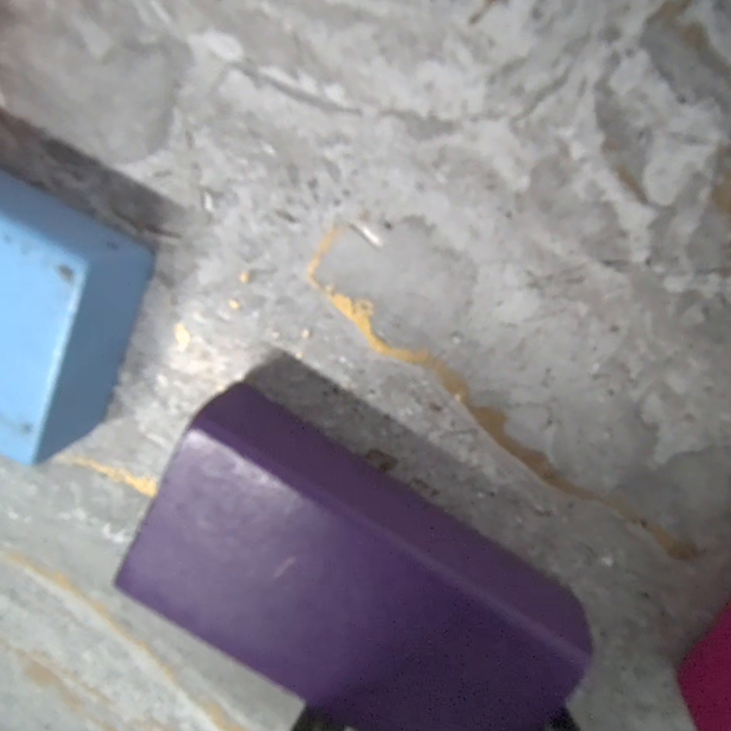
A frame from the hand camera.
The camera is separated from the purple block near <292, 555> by 7.5 cm.
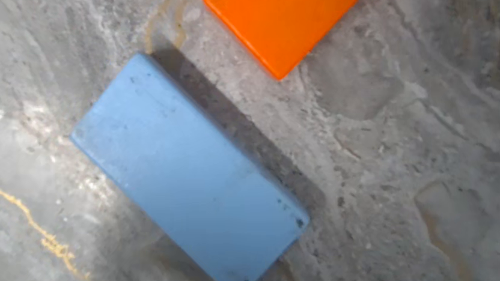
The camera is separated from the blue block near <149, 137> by 10.4 cm.
